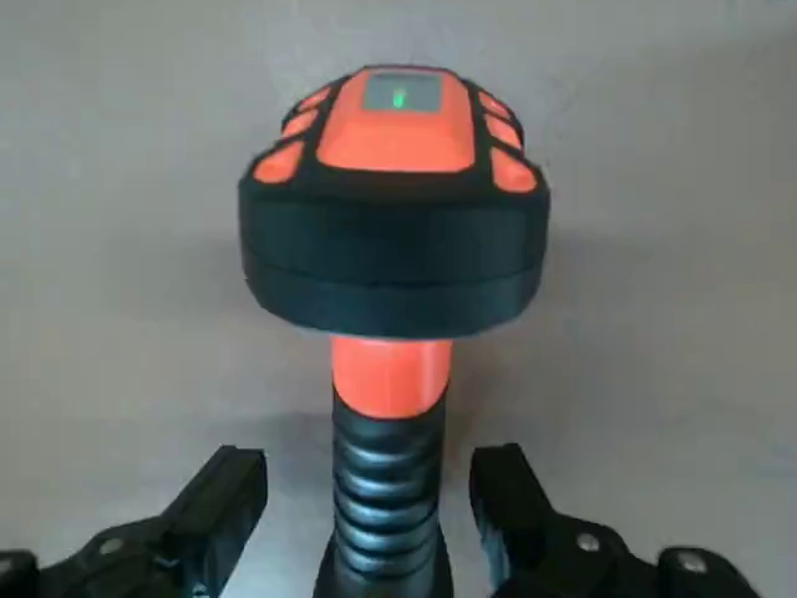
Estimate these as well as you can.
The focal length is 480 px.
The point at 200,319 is 0mm above the table.
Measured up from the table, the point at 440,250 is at 96mm.
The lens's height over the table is 181mm.
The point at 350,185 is 92mm above the table.
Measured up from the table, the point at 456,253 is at 95mm.
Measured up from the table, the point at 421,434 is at 74mm.
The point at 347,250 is 96mm above the table.
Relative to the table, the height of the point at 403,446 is 76mm.
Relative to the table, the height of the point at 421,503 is 72mm.
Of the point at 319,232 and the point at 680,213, the point at 680,213 is lower.
